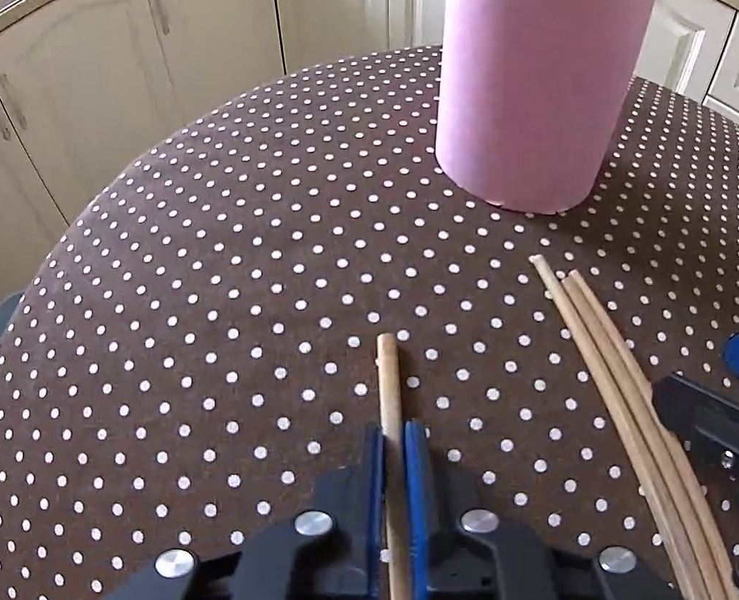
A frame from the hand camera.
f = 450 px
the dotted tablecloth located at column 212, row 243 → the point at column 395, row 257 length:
8 cm
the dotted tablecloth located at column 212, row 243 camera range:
18 cm
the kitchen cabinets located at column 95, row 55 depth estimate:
76 cm
